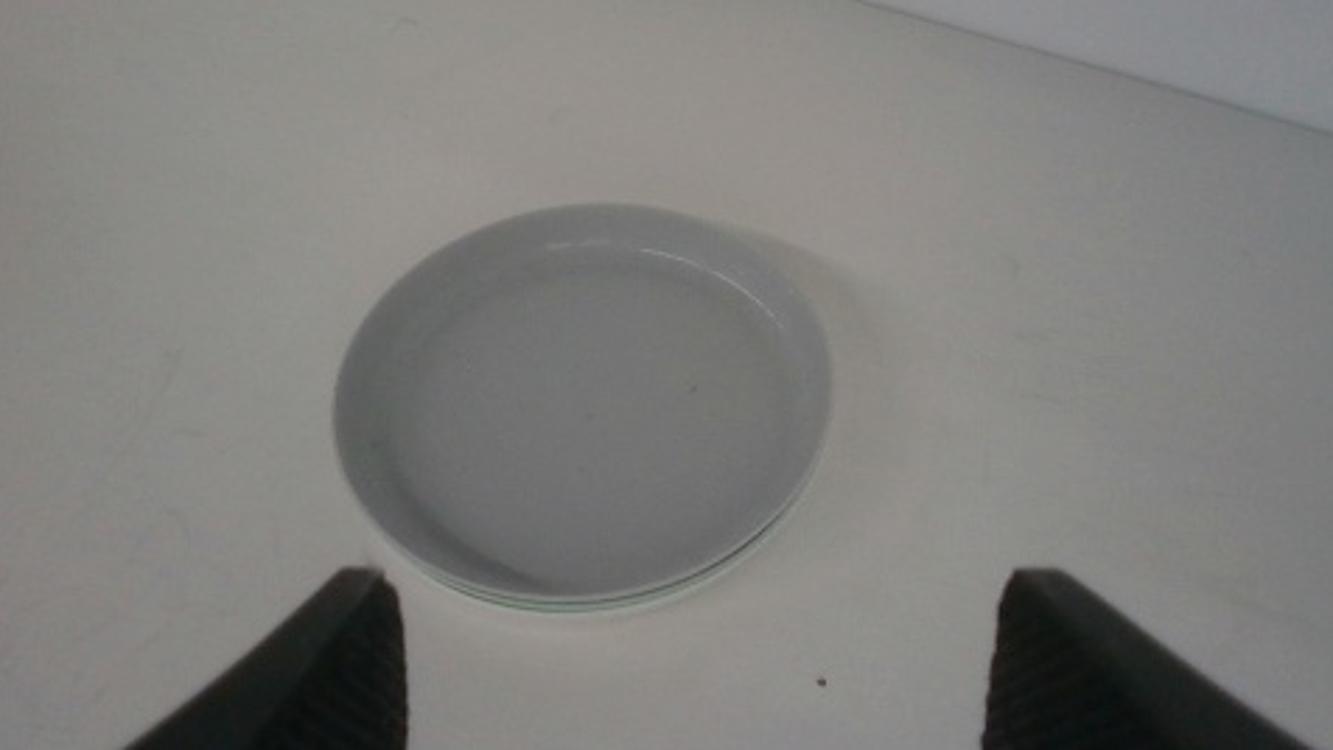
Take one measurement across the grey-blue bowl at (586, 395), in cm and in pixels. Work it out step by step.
Actual size ≈ 18.9 cm
Edges: (334, 408), (830, 408)
Apparent size = 830 - 334 = 496 px
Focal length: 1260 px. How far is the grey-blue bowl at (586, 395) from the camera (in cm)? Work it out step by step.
Distance = focal length * actual size / apparent size = 1260 * 18.9 / 496 = 48.0 cm
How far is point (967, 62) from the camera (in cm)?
62.8
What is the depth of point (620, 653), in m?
0.443
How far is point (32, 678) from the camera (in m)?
0.451
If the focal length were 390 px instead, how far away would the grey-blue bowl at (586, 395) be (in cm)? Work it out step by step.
Distance = focal length * actual size / apparent size = 390 * 18.9 / 496 = 14.9 cm
